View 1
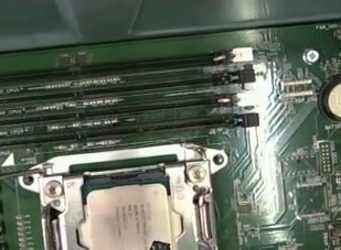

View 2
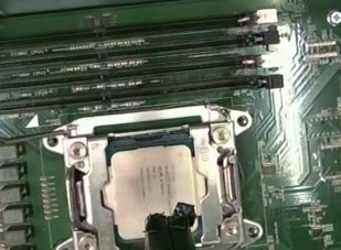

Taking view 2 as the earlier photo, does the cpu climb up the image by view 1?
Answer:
no
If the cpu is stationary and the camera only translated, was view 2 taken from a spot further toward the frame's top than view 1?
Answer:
no
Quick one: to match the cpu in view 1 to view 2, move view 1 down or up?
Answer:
up
